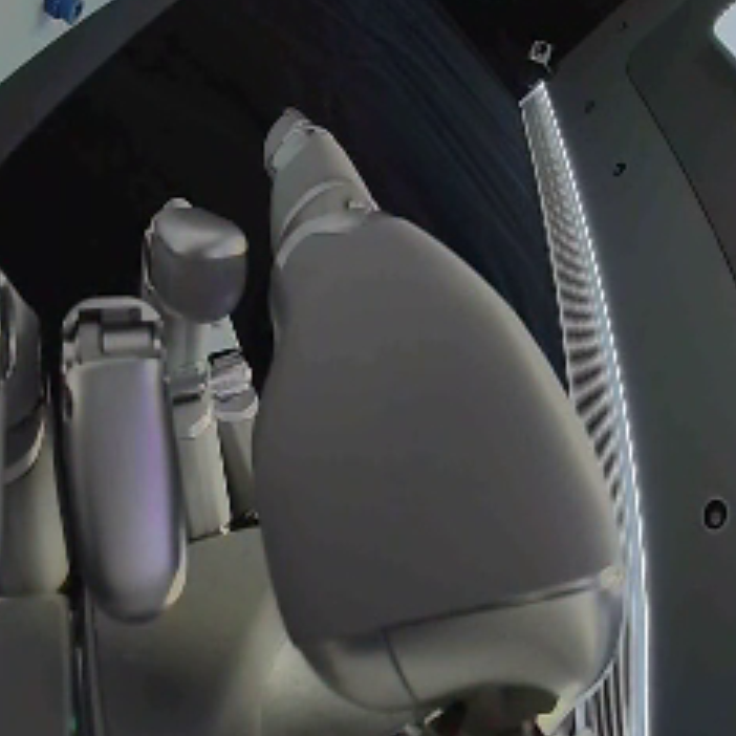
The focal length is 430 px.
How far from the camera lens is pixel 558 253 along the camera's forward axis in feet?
6.576

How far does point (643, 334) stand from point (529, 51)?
192.1 cm

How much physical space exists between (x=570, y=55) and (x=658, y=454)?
2260 mm

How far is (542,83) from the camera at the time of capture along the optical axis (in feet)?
8.610

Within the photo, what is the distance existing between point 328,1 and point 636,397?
168.6 cm

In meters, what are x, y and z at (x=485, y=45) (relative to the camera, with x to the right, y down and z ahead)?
(0.877, -1.731, 2.535)

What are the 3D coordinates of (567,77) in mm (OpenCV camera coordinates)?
(1386, -1468, 2398)

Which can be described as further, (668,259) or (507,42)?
(507,42)

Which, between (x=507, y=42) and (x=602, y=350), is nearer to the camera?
(x=602, y=350)

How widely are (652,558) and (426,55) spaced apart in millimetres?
1938

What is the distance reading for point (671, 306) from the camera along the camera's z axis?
142.6cm

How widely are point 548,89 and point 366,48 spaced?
1715mm

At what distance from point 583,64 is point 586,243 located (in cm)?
120.3

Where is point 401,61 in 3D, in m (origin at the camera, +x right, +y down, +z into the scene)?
(0.172, -1.049, 1.638)

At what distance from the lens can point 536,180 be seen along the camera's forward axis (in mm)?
2342

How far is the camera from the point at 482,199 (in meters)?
1.755

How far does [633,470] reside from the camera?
134.5 cm

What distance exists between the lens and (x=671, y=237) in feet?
4.931

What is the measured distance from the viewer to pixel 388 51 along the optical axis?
159.4cm

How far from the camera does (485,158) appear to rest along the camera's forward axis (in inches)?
75.89
